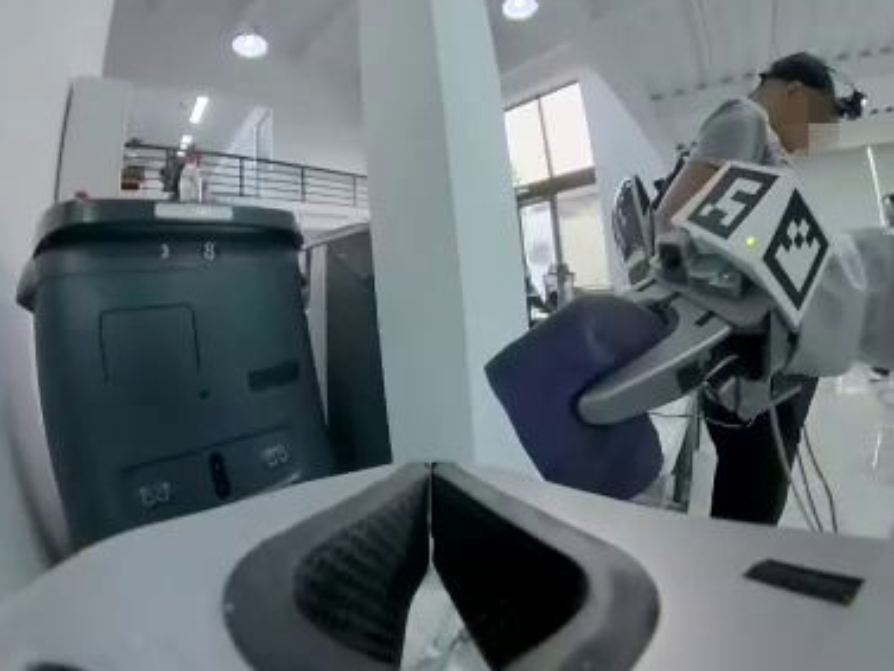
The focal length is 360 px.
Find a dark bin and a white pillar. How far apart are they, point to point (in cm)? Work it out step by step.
Dark bin: pixel (167, 359), depth ≈ 50.8 cm
White pillar: pixel (437, 160), depth ≈ 59.2 cm
Offset in the image plane ≈ 55.8 cm
Depth offset = 59.2 − 50.8 = 8.4 cm
Total distance = √(offset in the image plane² + depth offset²) = √(55.8² + 8.4²) = 56.4 cm
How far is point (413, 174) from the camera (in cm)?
63.7
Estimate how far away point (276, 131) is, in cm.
488.2
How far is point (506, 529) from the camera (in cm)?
7.1
